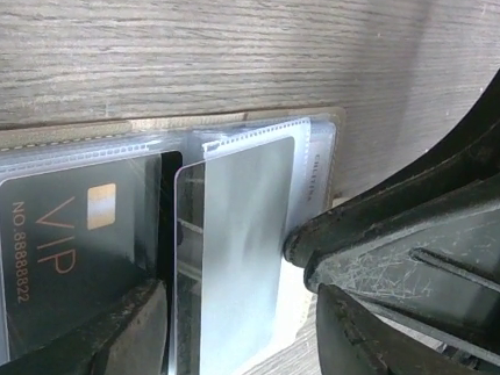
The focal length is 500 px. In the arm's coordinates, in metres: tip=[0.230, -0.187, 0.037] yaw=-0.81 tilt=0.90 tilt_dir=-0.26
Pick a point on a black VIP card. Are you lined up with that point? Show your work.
Black VIP card: pixel (77, 214)
Spot straight below the gripper: (201, 270)
Offset right in the image ≈ -0.037 m
Offset up in the image ≈ 0.031 m
Image right, in the arm's axes = (cos(yaw), sin(yaw)) = (cos(-0.81), sin(-0.81)) = (0.689, -0.724)
Image up, in the arm's axes = (-sin(yaw), cos(yaw)) = (0.724, 0.689)
Move = offset right * image right + offset up * image up = -0.037 * (0.689, -0.724) + 0.031 * (0.724, 0.689) = (-0.003, 0.048) m
New position = tip + move = (0.230, -0.187) + (-0.003, 0.048) = (0.227, -0.139) m
Length of the move = sqrt((-0.003)^2 + 0.048^2) = 0.048 m
Lined up (within 0.02 m)? 0.048 >= 0.02, so no
